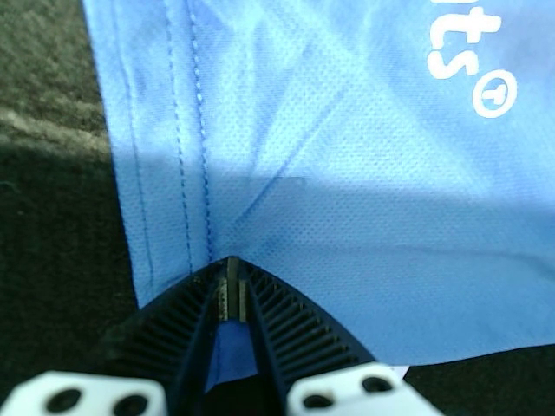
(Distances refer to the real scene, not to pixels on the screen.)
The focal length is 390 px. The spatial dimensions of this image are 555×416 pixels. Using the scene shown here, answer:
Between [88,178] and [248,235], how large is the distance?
0.168 ft

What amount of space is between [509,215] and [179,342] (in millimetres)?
124

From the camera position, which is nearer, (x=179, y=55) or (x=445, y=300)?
(x=179, y=55)

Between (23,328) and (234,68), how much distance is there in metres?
0.11

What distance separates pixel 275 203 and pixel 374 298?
54 millimetres

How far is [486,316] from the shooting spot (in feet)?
0.51

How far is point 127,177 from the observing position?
11.1cm

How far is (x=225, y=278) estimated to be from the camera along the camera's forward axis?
0.11 metres

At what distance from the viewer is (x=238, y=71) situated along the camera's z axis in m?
0.11

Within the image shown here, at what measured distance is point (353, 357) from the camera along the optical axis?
0.08 m

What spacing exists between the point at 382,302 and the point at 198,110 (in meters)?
0.10

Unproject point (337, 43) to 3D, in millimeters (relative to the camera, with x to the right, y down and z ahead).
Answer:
(21, -47, 117)

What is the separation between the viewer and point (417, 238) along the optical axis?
0.459 feet

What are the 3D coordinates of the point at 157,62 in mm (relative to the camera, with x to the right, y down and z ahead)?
(-30, -37, 106)

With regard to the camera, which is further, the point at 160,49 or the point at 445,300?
the point at 445,300

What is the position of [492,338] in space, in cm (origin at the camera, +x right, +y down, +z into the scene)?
(9.0, 5.4, 15.8)

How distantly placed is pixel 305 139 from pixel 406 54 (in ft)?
0.14

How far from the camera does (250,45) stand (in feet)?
0.37

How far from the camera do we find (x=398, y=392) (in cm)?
7.2

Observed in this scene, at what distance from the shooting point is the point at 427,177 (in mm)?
134
